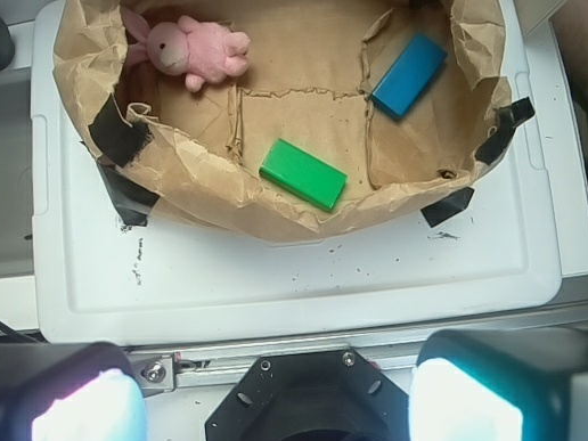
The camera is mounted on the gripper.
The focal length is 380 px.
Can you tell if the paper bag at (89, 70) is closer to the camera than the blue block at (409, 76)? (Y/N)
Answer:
Y
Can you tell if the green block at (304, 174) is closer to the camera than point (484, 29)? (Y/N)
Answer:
N
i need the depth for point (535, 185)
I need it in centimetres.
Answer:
Around 31.1 centimetres.
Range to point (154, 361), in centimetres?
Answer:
I'd estimate 27.1 centimetres.
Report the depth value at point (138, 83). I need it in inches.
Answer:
Its depth is about 11.0 inches.
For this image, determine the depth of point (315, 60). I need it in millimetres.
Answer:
Point (315, 60) sits about 309 millimetres away.
